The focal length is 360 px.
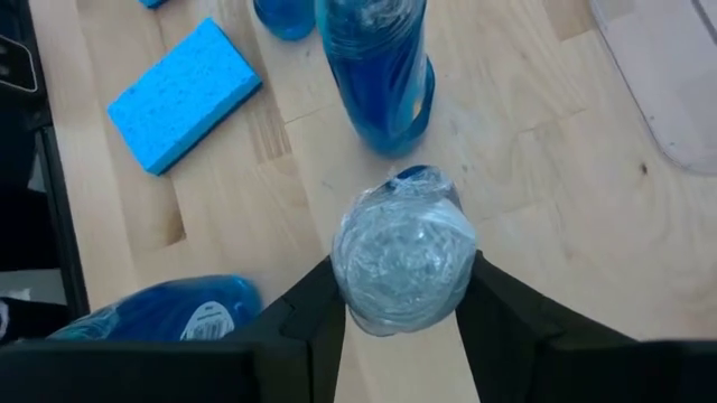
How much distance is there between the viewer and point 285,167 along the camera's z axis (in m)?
0.25

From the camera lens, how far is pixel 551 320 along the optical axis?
0.06 meters

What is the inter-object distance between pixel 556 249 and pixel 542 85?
0.10 m

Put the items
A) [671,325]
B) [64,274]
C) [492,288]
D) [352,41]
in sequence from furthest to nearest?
[64,274], [671,325], [352,41], [492,288]

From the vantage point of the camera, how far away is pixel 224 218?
257mm

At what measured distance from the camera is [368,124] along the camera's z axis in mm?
178

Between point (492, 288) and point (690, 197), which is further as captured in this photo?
point (690, 197)

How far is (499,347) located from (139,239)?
10.80 inches

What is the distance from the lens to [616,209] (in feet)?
0.69

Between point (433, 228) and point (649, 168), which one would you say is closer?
point (433, 228)

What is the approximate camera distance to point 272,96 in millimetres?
259

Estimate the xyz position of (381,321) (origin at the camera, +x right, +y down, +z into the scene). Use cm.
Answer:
(0.5, 2.9, 8.8)

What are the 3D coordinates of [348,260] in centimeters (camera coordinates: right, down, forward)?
(-0.3, 1.4, 9.0)

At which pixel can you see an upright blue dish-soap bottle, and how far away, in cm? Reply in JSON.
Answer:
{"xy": [403, 260], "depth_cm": 8.7}

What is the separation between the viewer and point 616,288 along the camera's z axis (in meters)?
0.21

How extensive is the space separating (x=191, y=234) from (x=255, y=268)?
5.6 cm

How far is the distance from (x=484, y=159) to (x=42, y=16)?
0.38 metres

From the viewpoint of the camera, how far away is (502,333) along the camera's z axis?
0.07 meters
